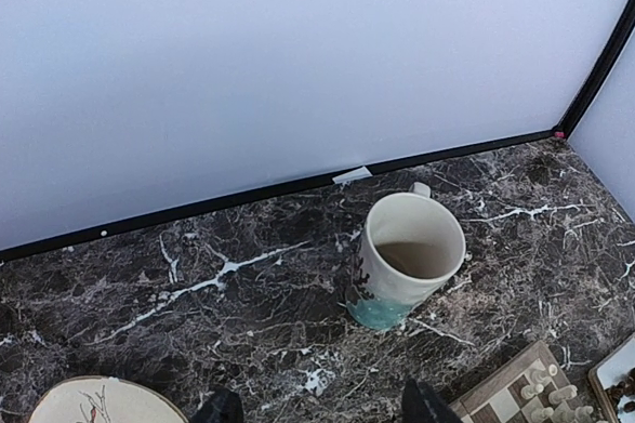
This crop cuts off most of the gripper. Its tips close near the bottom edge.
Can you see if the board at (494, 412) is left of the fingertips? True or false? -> false
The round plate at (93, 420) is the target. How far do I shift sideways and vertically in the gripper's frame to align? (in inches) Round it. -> left: 9, then down: 9
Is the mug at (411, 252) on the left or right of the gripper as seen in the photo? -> right
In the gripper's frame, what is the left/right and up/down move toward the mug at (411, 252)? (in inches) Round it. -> right: 4, then down: 4
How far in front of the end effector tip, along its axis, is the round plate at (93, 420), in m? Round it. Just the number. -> 0.11
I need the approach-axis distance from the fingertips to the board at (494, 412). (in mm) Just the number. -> 140
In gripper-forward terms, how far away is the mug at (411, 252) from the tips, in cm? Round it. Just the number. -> 26
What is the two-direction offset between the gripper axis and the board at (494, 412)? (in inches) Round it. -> right: 7, then down: 9
